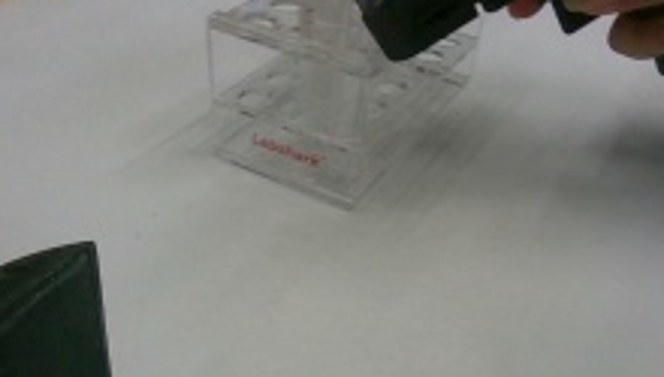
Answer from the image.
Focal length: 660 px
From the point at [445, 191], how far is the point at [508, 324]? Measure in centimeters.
That's roughly 8.9cm.
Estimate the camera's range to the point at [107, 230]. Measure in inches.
The depth is 11.2in.
